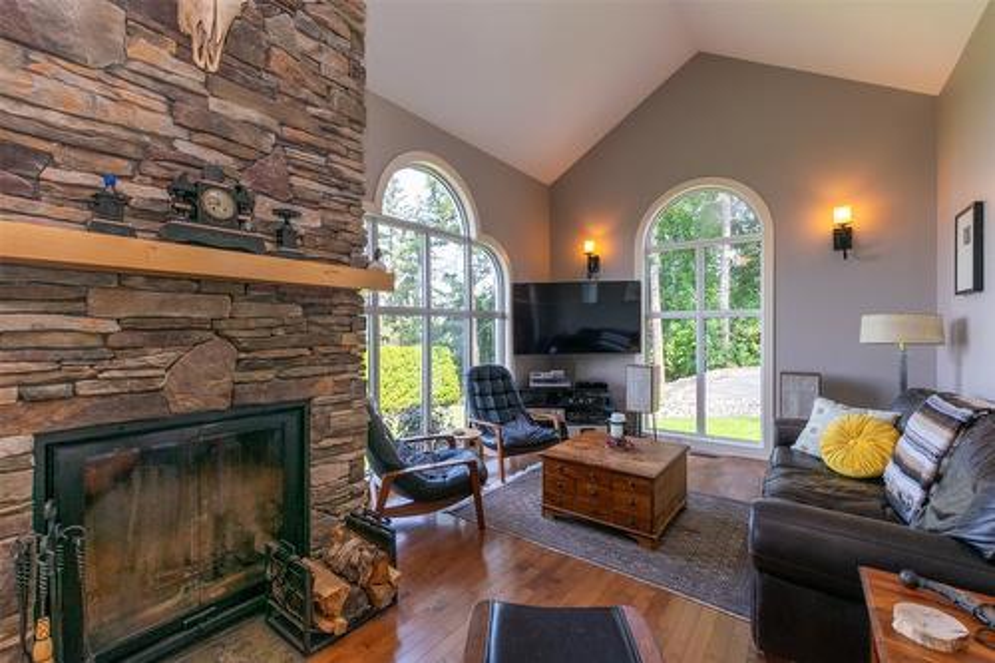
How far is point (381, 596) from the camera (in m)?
2.29
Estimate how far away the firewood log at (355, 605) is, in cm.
221.1
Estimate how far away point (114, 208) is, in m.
1.71
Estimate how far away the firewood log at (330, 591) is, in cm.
212.3
